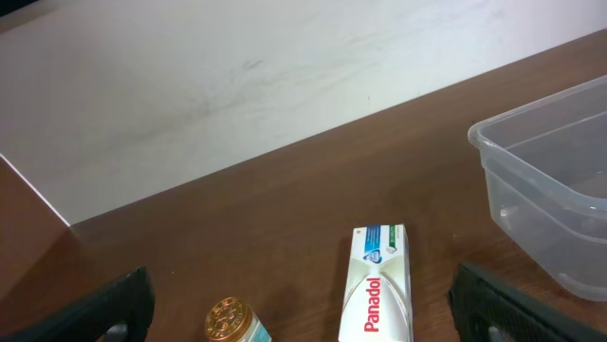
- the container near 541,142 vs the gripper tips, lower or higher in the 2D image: higher
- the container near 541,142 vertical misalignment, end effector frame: down by 27 mm
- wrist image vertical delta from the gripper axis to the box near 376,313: down by 127 mm
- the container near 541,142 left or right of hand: right
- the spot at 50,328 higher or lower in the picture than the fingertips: lower
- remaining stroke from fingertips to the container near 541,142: 193 mm
